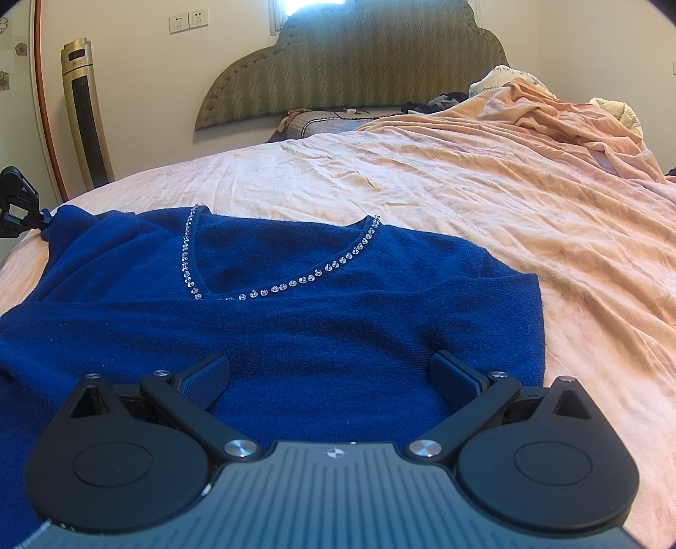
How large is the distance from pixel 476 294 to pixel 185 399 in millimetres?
159

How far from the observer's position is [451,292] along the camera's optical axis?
0.573 ft

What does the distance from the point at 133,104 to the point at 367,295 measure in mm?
1452

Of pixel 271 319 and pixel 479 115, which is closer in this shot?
pixel 271 319

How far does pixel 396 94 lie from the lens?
1.362 m

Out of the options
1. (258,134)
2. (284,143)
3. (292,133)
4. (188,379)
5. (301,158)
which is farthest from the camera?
(258,134)

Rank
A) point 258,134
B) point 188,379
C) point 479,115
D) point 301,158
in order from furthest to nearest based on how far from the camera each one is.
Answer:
1. point 258,134
2. point 479,115
3. point 301,158
4. point 188,379

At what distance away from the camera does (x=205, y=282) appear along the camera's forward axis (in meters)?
0.202

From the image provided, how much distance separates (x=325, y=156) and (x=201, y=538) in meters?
0.469

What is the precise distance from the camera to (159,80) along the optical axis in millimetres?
993

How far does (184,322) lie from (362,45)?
1.534 m

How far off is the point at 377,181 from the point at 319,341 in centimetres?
25.1

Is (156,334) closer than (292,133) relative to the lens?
Yes

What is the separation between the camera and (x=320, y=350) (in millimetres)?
147

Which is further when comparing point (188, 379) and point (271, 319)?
point (271, 319)

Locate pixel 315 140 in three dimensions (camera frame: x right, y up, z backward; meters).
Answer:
(-0.036, 0.266, -0.546)

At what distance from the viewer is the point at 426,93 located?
140.1 centimetres

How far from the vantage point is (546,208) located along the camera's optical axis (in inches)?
11.34

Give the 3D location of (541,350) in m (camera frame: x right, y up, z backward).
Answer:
(0.107, -0.035, -0.136)

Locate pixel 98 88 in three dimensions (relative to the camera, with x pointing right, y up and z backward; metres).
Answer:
(-1.038, 0.854, -0.880)

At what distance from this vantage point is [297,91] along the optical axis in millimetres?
1210

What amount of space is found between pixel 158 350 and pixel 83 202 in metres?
0.492

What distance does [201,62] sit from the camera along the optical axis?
102.0cm
